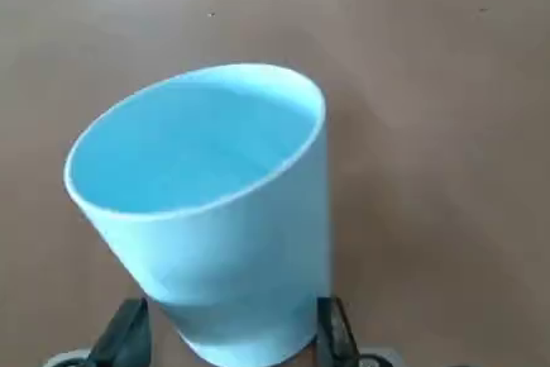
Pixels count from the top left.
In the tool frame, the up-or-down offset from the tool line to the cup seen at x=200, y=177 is 4cm up.
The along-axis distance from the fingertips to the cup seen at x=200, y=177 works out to 3cm.
